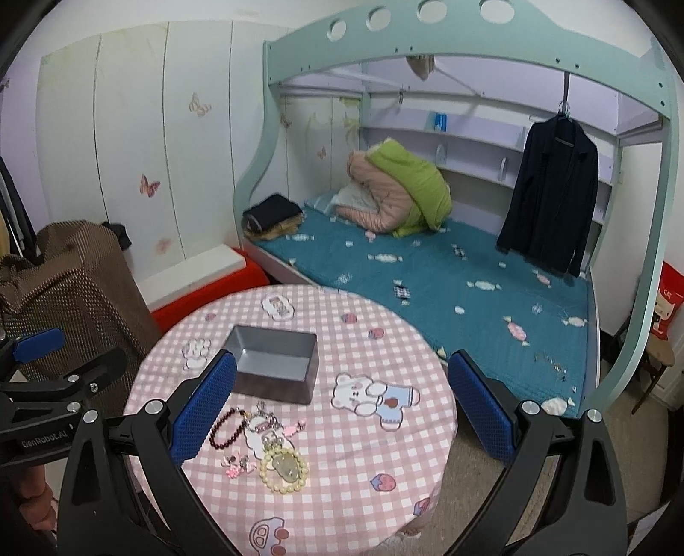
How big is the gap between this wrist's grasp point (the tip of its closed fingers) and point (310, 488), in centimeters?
26.6

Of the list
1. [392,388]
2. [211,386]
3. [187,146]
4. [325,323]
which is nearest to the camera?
[211,386]

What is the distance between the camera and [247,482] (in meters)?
0.254

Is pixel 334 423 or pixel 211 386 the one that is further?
pixel 334 423

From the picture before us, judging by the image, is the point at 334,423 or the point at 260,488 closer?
the point at 260,488

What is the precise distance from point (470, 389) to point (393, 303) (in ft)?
3.062

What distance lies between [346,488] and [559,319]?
3.688ft

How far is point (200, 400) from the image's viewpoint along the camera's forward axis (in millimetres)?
80

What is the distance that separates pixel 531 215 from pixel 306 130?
154.0 cm

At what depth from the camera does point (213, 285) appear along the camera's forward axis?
1.249 m

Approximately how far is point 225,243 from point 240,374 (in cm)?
140.3

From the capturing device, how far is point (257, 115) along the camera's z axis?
133.0 centimetres

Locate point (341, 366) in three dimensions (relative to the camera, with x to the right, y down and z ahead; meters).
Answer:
(0.001, 0.149, 0.431)

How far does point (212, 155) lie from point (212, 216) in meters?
0.366

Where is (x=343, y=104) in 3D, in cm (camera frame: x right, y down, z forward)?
(1.9, -133.7, 172.3)

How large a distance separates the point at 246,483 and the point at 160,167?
1452mm

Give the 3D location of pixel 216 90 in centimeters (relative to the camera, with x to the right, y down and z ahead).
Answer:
(-69.5, -105.1, 108.1)

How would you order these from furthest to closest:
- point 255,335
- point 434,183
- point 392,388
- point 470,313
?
1. point 434,183
2. point 470,313
3. point 255,335
4. point 392,388

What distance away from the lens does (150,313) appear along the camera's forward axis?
1021 millimetres

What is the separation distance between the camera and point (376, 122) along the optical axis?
1.862m

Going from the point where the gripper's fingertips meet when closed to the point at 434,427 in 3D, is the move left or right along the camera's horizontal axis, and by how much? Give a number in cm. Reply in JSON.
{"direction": "right", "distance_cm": 13.7}

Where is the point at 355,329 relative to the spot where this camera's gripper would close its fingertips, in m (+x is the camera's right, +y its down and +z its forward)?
(0.028, 0.062, 0.378)

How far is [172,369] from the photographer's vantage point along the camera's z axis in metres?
0.401

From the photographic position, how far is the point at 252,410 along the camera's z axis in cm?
35.4

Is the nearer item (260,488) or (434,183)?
(260,488)

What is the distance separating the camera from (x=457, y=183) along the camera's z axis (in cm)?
164.6

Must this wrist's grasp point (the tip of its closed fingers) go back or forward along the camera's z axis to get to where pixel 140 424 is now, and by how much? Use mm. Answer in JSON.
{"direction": "back", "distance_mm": 74}
